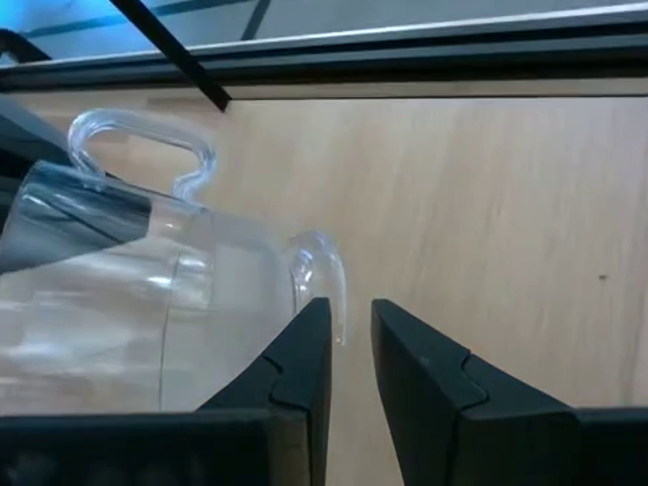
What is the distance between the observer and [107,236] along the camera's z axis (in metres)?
0.12

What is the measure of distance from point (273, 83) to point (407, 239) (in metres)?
0.18

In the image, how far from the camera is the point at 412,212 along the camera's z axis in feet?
0.56

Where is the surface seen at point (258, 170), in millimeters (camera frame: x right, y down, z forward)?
(-32, -35, 216)

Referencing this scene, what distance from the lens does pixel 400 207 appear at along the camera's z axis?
0.576 ft

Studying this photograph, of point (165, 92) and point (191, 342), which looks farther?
point (165, 92)

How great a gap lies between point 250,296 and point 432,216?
7.5cm

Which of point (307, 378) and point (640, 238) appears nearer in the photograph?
point (307, 378)

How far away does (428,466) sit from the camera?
0.240 ft

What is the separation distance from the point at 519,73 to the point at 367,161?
0.319 ft

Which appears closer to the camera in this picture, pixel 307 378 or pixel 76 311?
pixel 307 378

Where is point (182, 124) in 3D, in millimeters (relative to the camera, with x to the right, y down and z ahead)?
(-106, -89, 330)

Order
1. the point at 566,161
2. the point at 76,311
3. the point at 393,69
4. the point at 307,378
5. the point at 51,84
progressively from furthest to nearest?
the point at 51,84
the point at 393,69
the point at 566,161
the point at 76,311
the point at 307,378

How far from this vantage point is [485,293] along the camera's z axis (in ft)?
0.49

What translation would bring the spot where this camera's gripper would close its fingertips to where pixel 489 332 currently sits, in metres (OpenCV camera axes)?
(0.045, 0.011, 0.035)

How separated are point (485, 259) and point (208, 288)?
0.09 m

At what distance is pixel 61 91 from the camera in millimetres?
440

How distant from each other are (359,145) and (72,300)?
0.13 m

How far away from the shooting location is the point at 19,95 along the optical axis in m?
0.48

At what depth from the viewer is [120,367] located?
0.13 m

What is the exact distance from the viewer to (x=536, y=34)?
208mm

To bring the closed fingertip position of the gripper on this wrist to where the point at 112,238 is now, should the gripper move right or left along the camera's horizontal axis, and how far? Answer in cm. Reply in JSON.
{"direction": "left", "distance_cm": 7.0}

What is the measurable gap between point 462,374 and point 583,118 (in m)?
0.13

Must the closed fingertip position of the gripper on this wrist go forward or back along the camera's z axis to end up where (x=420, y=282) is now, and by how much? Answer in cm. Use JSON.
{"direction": "forward", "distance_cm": 5.1}

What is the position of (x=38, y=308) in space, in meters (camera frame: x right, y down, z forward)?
(-0.076, 0.017, 0.116)

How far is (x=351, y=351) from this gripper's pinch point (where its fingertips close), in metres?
0.06

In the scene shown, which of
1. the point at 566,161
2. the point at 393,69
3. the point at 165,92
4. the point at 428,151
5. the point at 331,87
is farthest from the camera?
the point at 165,92
